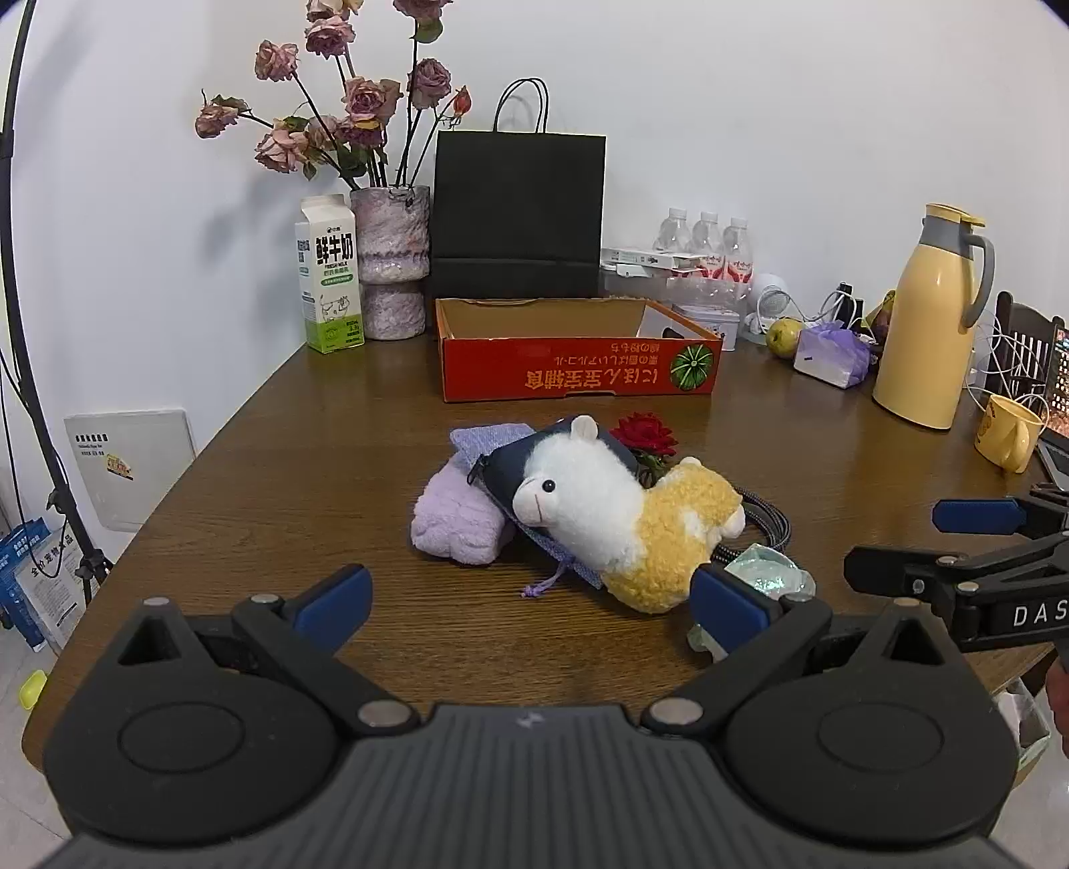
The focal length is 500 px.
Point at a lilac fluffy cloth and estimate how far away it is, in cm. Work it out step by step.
Pixel: (458, 523)
Edge pixels: (426, 488), (495, 559)
Apparent size = √((495 − 426)² + (559 − 488)²) = 99 px
Actual size ≈ 6.0 cm
Depth = focal length × actual size / apparent size = 500 × 6.0 / 99 = 30.3 cm
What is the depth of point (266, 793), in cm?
3.9
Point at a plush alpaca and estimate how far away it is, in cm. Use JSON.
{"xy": [643, 538], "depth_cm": 24.0}
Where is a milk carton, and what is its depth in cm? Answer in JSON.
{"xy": [332, 321], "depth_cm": 66.6}
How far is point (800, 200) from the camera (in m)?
0.78
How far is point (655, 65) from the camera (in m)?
0.66
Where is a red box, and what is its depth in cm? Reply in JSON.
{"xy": [528, 348], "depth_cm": 50.6}
